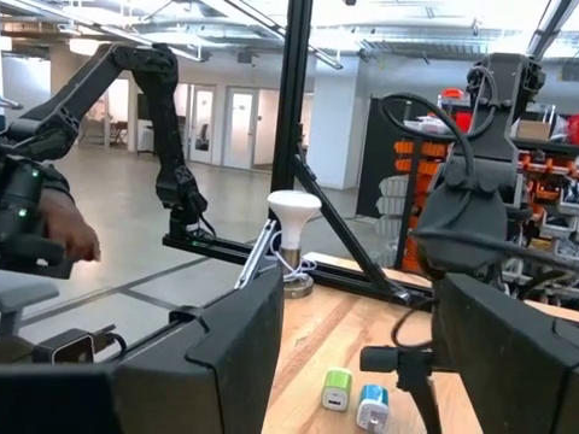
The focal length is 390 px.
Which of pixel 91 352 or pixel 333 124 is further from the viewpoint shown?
pixel 333 124

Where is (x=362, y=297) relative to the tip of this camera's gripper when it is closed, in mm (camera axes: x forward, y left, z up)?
(589, -113, -126)

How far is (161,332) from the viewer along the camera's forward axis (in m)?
0.530

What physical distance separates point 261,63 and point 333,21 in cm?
106.8

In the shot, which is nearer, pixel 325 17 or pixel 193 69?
pixel 325 17

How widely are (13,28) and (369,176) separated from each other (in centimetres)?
477.8

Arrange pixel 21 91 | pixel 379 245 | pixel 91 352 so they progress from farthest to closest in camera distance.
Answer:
pixel 21 91 → pixel 379 245 → pixel 91 352

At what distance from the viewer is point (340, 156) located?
5511 mm

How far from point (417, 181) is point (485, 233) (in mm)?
2343

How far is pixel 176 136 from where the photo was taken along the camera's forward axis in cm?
79.6

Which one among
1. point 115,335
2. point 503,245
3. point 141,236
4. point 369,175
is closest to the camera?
point 503,245

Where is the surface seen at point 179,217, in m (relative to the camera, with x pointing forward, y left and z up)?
(0.868, 0.237, -0.002)

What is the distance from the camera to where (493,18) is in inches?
162.04

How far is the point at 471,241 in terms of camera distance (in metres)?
0.262

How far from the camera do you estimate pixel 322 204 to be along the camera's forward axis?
71.1cm

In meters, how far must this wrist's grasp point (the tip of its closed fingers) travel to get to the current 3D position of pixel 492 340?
0.040

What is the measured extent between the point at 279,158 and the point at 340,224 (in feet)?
0.553

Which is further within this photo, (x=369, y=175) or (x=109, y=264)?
(x=369, y=175)

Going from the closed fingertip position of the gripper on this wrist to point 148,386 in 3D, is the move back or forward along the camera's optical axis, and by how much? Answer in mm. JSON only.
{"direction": "back", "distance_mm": 65}

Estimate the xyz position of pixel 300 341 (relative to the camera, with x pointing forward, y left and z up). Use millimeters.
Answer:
(530, -17, -170)

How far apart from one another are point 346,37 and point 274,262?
514.2cm

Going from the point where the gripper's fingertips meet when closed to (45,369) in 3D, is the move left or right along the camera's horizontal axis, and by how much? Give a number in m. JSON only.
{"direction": "left", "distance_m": 0.042}

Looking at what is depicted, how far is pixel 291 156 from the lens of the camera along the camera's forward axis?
2.379ft

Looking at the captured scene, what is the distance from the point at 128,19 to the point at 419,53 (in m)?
3.747

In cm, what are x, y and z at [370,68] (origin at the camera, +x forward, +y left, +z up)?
(526.6, -112.2, 203.9)

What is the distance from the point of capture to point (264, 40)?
510.1 centimetres

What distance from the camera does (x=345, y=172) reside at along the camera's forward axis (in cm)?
551.5
